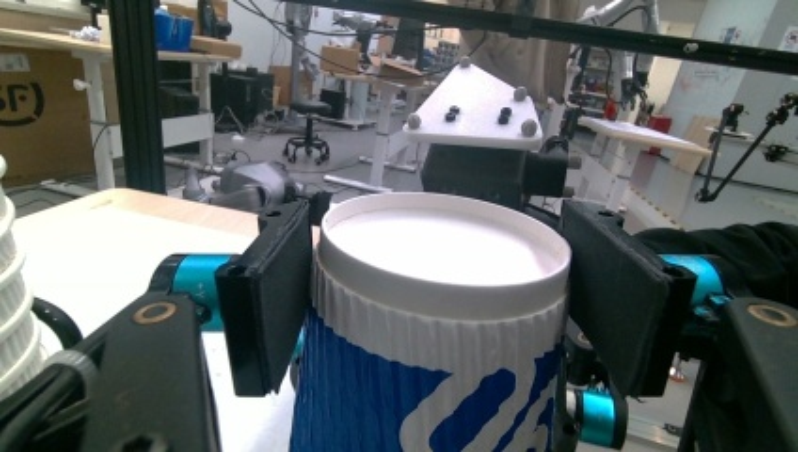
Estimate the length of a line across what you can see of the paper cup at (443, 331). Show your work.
Actual size ≈ 5.3 cm
Endpoints: (309, 316), (558, 345)
Size in the image = √((558 − 309)² + (345 − 316)²) = 251 px
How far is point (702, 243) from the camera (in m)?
0.31
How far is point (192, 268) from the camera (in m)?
0.08
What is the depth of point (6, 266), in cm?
11.8
